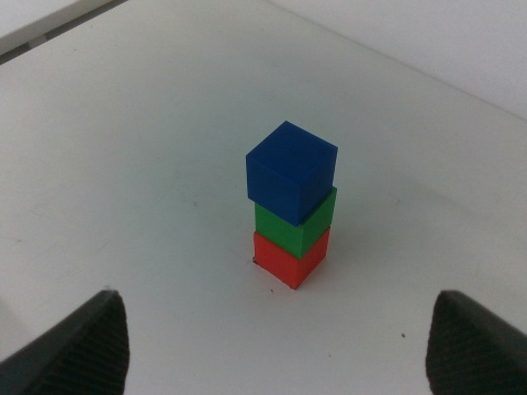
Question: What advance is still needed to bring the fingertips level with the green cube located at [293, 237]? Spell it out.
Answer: Two hundred sixty-seven millimetres.

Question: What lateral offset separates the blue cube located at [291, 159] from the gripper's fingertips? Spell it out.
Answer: Twenty-one millimetres right.

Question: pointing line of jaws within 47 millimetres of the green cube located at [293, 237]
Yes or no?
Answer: No.

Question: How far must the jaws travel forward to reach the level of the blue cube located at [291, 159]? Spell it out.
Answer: Two hundred forty-seven millimetres.

